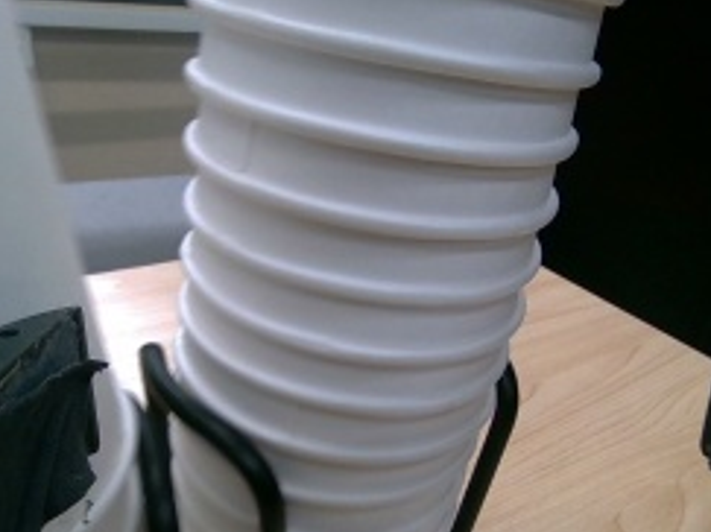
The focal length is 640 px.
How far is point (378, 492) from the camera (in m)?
0.150
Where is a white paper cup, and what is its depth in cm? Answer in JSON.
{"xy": [358, 188], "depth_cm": 11.5}
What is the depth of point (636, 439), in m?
0.364
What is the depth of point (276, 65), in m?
0.111
